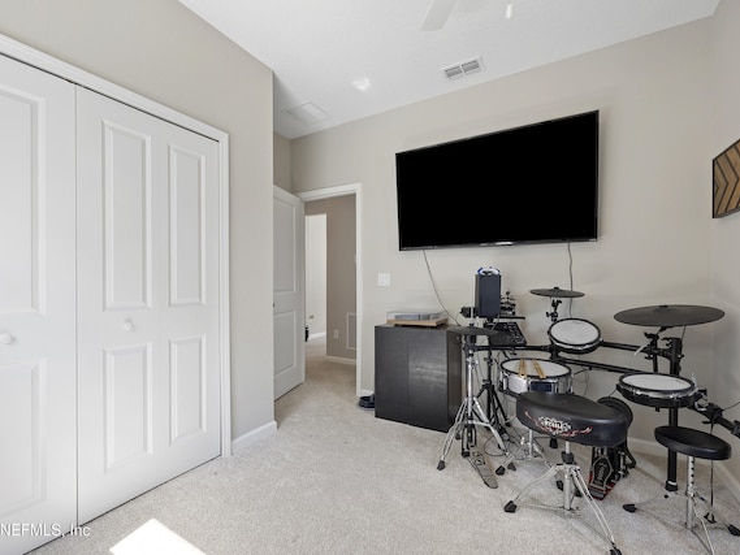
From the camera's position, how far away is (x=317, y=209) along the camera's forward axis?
5.38 metres

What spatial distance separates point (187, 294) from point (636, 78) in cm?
332

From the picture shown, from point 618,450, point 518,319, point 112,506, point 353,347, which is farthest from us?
point 353,347

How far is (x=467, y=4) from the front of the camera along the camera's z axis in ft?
6.81

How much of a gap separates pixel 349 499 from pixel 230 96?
8.70 ft

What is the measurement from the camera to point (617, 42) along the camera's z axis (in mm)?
2442

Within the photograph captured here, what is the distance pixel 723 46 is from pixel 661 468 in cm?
259

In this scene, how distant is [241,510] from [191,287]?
126cm

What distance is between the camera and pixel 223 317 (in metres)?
2.29

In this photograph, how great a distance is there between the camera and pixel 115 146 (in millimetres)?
1737

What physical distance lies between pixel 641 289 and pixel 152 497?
3.29 m

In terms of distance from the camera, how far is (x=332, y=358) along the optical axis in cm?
509

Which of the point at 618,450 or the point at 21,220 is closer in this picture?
the point at 21,220

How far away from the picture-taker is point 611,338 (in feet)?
8.21

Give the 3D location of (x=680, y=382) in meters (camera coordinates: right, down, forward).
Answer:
(1.52, 0.52, 1.71)

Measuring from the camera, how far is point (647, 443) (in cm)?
240

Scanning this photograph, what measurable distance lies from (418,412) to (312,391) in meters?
1.33

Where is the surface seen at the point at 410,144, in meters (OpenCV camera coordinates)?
(0.37, -1.25, 3.24)

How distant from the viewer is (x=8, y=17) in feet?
4.57

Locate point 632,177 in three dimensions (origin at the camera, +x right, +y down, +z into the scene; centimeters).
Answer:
(182, -70, 243)

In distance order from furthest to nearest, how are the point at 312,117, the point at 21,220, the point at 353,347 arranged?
the point at 353,347
the point at 312,117
the point at 21,220

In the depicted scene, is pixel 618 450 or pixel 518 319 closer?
pixel 618 450

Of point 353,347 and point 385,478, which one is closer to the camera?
point 385,478
